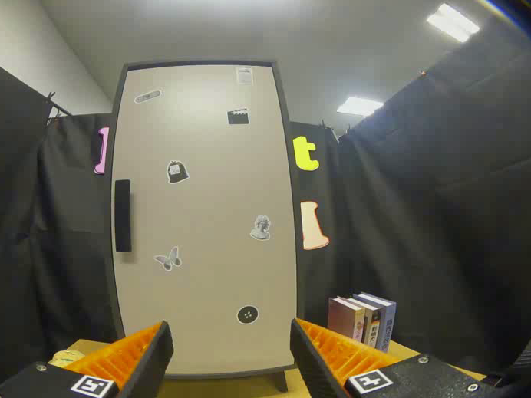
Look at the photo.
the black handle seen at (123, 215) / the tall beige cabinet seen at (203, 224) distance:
5in
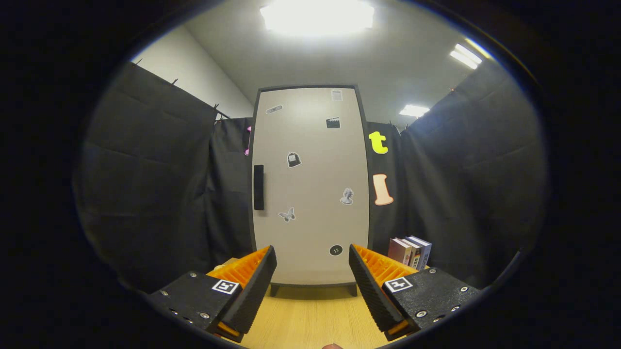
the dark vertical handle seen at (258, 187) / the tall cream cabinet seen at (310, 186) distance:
6in
